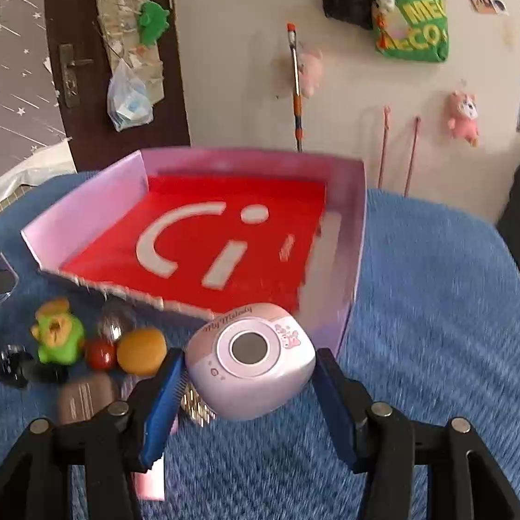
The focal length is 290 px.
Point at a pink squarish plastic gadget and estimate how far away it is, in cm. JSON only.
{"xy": [251, 358], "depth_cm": 10.1}
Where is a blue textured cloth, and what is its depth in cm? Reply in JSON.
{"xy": [445, 337], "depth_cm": 18.1}
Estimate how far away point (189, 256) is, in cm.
27.5
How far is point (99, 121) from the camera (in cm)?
85.3
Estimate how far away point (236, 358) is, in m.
0.101
